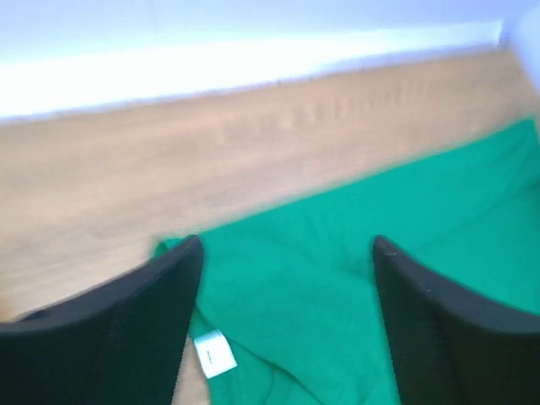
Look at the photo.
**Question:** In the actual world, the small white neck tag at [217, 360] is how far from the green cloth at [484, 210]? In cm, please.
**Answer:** 41cm.

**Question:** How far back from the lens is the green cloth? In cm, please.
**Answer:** 54cm.

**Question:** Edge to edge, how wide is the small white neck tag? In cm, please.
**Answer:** 3cm.

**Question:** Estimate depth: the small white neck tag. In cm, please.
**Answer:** 36cm.

